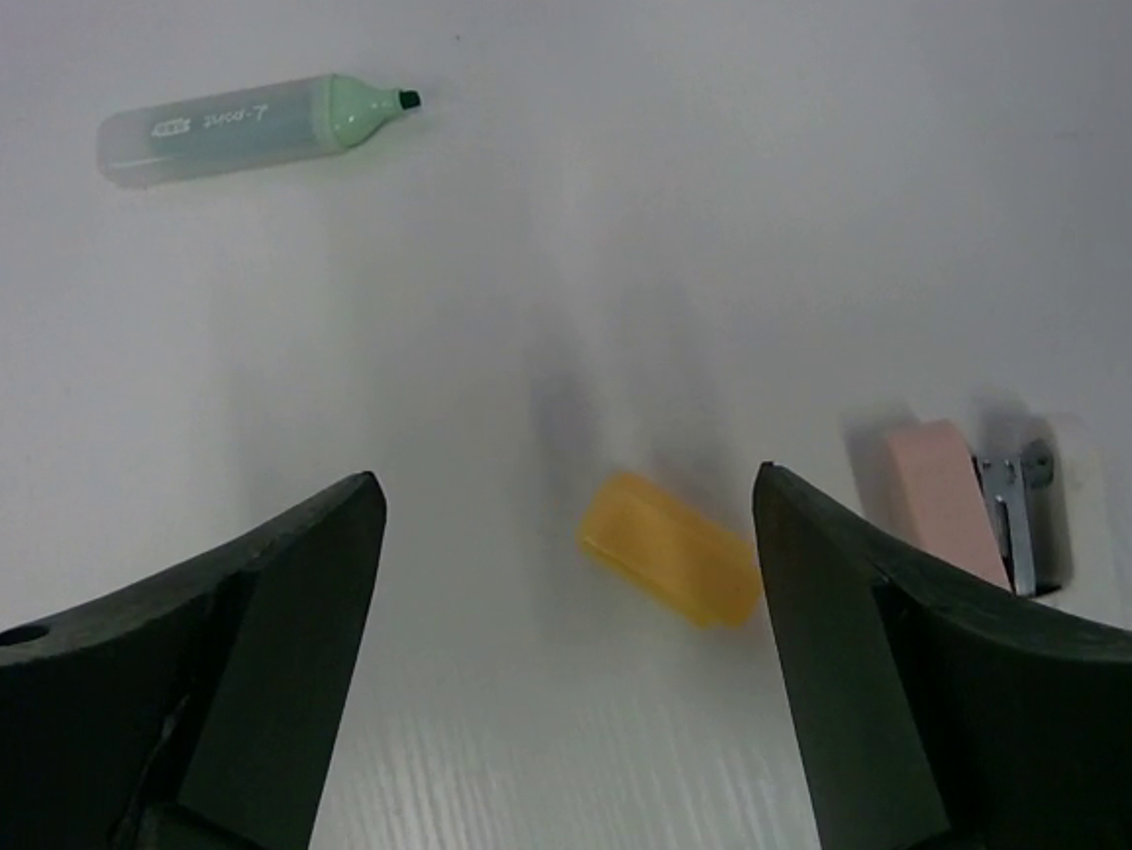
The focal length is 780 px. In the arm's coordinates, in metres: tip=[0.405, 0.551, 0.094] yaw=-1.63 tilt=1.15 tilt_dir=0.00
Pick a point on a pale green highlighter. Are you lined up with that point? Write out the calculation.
Pale green highlighter: at (326, 114)
Where the gripper would land if it went straight down: (595, 508)
Error right in the picture ≈ -0.078 m
Error up in the picture ≈ 0.116 m
Picture right, in the arm's axes = (cos(yaw), sin(yaw)) = (cos(-1.63), sin(-1.63)) = (-0.059, -0.998)
Picture up, in the arm's axes = (-sin(yaw), cos(yaw)) = (0.998, -0.059)
Move = error right × picture right + error up × picture up = -0.078 × (-0.059, -0.998) + 0.116 × (0.998, -0.059) = (0.120, 0.071) m
Goal = tip + move = (0.405, 0.551) + (0.120, 0.071) = (0.525, 0.622) m
Length of the move = √(0.120² + 0.071²) = 0.139 m
Lined up (within 0.02 m)? 0.139 ≥ 0.02, so no
